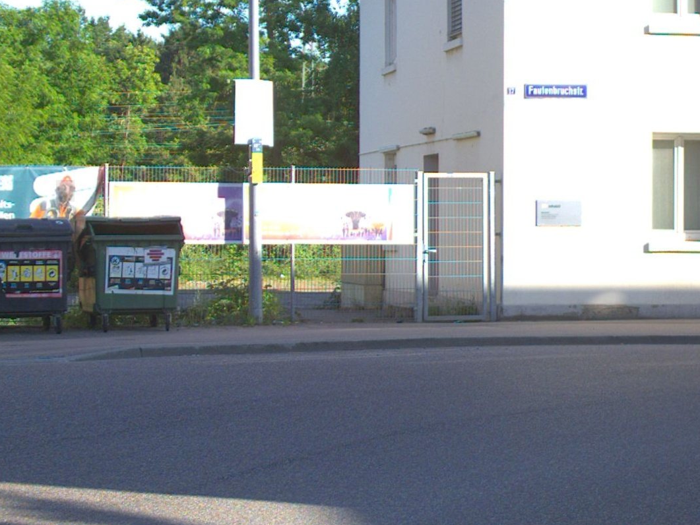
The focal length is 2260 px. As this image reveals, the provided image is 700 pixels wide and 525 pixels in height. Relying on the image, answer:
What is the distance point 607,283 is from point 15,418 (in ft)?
52.8

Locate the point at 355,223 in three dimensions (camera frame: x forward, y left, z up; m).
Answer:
(30.49, -0.07, 0.51)

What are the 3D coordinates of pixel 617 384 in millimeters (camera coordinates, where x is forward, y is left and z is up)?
(21412, -2529, -1151)

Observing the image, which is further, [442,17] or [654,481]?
[442,17]

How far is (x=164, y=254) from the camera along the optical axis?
2856 cm

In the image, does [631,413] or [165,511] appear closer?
[165,511]

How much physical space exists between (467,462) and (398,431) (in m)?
1.87

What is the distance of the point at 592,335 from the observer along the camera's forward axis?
2844cm

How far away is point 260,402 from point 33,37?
4476 cm

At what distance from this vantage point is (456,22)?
1394 inches

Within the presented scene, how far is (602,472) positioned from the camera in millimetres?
14216

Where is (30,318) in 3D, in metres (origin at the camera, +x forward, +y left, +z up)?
(28.13, 3.97, -0.69)

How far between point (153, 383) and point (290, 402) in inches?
81.0

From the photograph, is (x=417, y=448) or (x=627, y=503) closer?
(x=627, y=503)

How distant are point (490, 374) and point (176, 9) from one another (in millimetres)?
47869

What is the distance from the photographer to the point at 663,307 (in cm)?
3147

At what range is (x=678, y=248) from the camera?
31618 mm

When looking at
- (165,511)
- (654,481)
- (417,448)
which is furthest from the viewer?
(417,448)

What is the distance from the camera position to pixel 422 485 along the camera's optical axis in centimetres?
1319

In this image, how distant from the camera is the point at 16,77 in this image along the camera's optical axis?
2089 inches

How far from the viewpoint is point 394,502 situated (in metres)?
12.5

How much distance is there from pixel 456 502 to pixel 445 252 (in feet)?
60.4

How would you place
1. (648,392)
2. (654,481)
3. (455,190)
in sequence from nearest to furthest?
(654,481)
(648,392)
(455,190)
